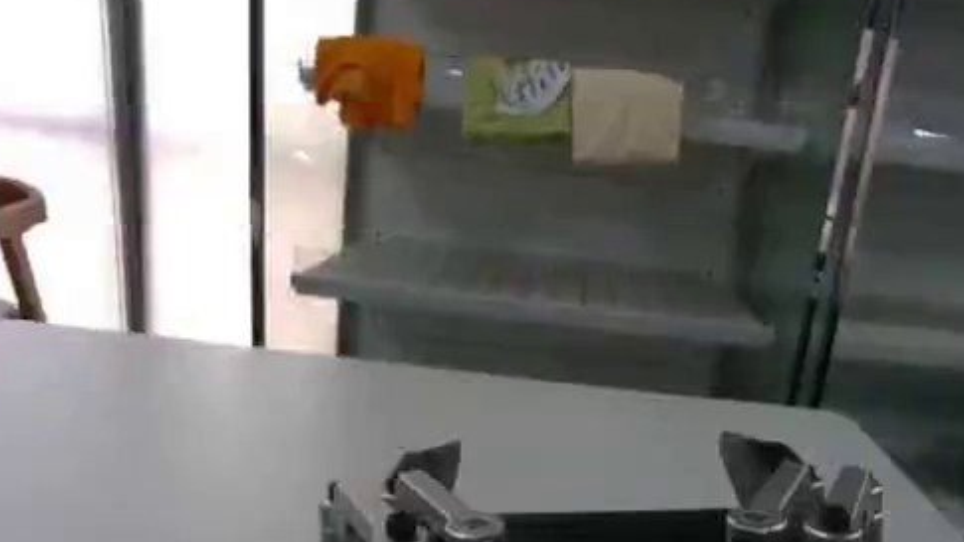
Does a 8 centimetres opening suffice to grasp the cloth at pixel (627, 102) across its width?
nope

